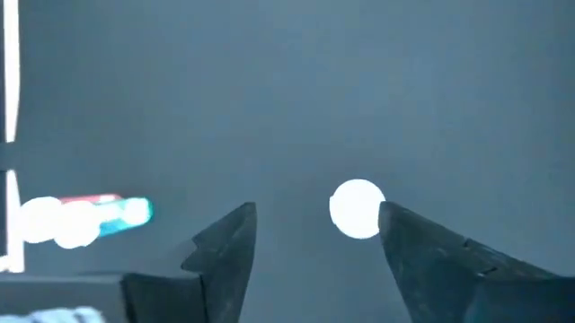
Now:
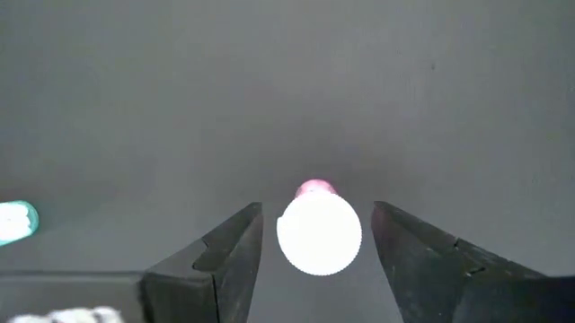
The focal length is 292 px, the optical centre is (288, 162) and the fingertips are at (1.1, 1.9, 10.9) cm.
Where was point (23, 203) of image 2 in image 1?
[145, 199]
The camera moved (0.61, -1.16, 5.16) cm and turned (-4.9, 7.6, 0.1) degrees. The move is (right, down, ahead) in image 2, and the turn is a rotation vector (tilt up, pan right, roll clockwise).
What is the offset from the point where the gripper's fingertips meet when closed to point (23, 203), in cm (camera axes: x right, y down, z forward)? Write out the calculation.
Match in image 1: (145, 199)
Lens distortion: small
Without the rotation = (145, 199) rotated by (4.9, -7.6, -0.1) degrees = (95, 176)
Disparity in x = 95 - 23 = 72 px
Pixels from centre = 95 - 288 = -193 px
Depth = (focal length * move right - pixels from centre * move ahead) / disparity = (292 * 0.61 - (-193) * 5.16) / 72 = (178.12 - (-995.88)) / 72 = 1174 / 72 = 16.3 cm
Right of the camera: about -15.0 cm
Down from the camera: about 2.3 cm
Offset = (right, down, depth) - fingertips = (-15.0, 2.3, 16.3) - (1.1, 1.9, 10.9) = (-16.1, 0.4, 5.4) cm
Is that point where the fingertips would close? no
